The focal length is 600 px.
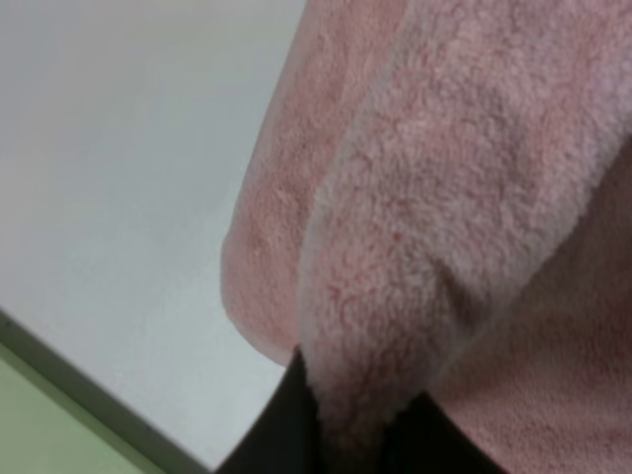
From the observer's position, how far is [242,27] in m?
0.206

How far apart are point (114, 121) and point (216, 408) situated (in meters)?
0.113

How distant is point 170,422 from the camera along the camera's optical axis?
228mm

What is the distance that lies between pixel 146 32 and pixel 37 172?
0.072m

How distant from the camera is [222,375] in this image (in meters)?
0.219

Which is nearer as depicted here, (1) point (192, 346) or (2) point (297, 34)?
(2) point (297, 34)

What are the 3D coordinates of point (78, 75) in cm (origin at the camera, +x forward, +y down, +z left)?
(22.9, -6.2, 9.1)

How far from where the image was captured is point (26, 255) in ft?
0.799

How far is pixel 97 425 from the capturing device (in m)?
0.236

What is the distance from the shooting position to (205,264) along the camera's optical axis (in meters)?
0.218

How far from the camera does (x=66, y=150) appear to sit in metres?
0.233

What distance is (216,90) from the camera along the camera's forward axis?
0.692ft

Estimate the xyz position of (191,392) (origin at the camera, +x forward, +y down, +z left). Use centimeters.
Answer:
(22.4, 5.6, 4.8)

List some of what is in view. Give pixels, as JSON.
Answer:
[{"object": "pink towel", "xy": [444, 197]}]

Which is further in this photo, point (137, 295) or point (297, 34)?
point (137, 295)

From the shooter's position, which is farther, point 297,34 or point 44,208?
point 44,208

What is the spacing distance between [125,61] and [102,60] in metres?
0.010

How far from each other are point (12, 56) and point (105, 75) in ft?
0.147
